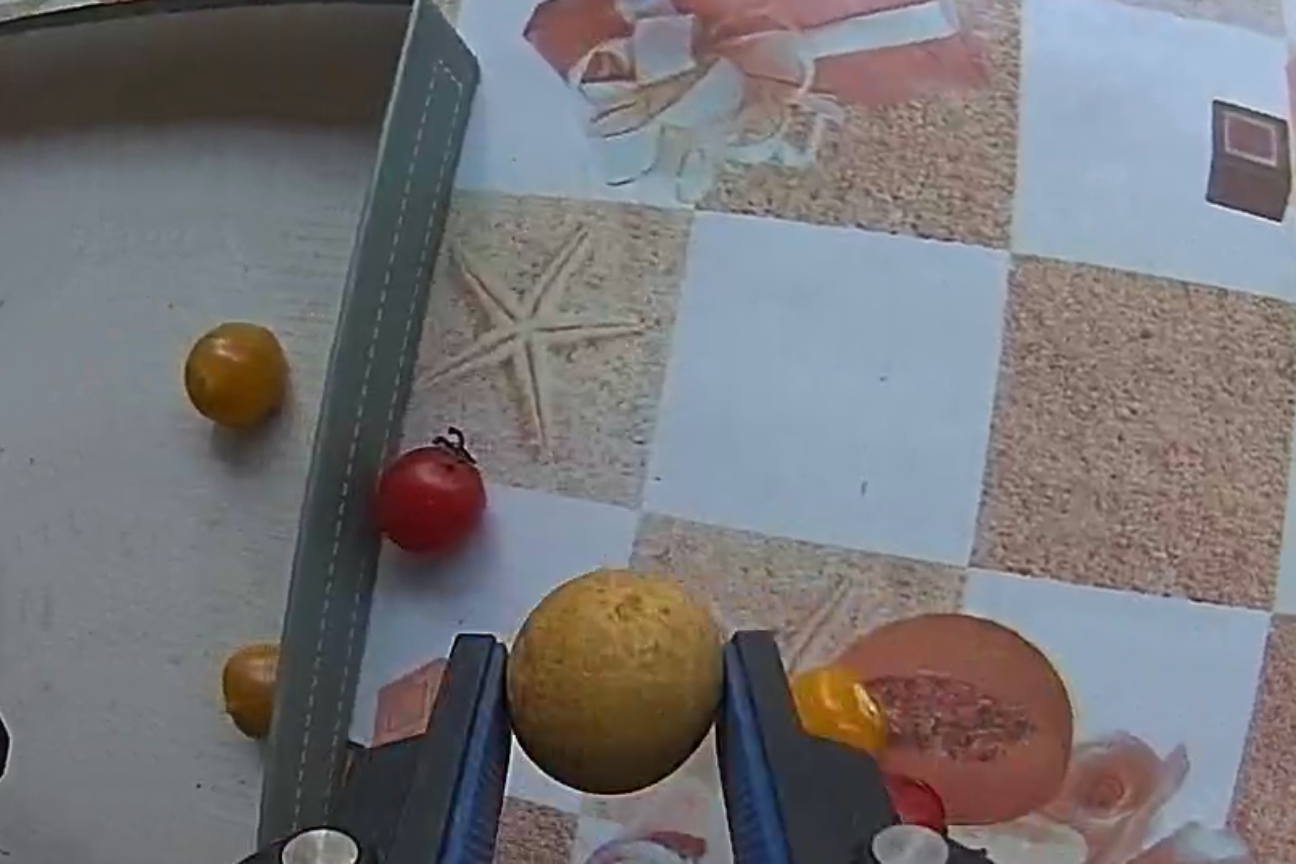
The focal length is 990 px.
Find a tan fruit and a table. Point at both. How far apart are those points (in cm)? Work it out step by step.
Tan fruit: at (613, 703), depth ≈ 10.6 cm
Table: at (827, 413), depth ≈ 19.2 cm
Difference in the image plane ≈ 5.3 cm
Depth difference = 19.2 - 10.6 = 8.6 cm
Distance = √(difference in the image plane² + depth difference²) = √(5.3² + 8.6²) = 10.1 cm
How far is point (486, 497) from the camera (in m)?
0.207
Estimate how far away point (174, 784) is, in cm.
21.3
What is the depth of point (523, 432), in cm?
20.8
